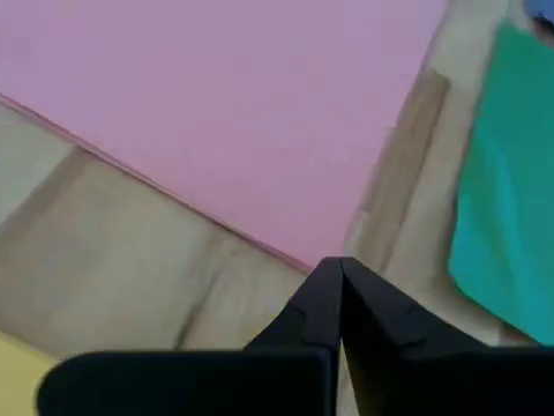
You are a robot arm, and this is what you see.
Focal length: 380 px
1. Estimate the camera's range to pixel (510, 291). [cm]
That's 18.9 cm.
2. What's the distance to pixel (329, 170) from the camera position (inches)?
That's 7.6 in.
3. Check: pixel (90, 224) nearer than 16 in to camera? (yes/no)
Yes.
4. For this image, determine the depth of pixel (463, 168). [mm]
Roughly 212 mm from the viewpoint.
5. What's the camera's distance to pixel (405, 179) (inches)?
The camera is 7.9 in from pixel (405, 179).
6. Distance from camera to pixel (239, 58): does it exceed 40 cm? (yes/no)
No.
